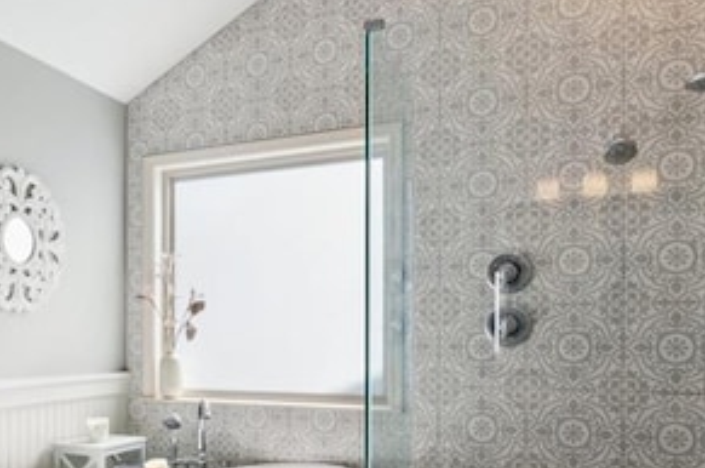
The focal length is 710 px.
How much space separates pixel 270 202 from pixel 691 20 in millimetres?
1753

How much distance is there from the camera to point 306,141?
11.1 ft

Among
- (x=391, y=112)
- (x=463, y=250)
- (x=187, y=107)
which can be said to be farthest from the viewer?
(x=187, y=107)

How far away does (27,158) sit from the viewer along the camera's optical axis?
116 inches

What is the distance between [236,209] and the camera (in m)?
3.58

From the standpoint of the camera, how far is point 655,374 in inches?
109

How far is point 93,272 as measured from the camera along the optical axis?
3.32 metres

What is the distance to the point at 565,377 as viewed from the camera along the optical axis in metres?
2.83

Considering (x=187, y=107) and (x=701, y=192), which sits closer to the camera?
(x=701, y=192)

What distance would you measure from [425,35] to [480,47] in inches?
8.4

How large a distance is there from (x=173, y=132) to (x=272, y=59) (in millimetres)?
601

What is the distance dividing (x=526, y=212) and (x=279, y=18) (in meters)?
1.47

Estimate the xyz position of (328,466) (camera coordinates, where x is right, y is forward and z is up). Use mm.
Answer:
(-106, 3070, -1021)

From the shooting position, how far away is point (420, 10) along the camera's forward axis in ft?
11.0

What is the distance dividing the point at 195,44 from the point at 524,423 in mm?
2289

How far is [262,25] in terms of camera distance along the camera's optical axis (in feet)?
11.6

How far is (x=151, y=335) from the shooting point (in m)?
3.50

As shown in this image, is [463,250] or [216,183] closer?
[463,250]

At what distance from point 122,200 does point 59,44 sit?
0.85m

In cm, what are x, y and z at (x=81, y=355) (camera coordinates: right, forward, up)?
(-128, 317, -56)

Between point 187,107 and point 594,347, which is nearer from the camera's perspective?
point 594,347

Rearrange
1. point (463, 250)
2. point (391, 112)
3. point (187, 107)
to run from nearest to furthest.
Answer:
point (391, 112) < point (463, 250) < point (187, 107)

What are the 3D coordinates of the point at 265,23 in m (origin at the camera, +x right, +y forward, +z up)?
(-0.43, 3.53, 0.97)
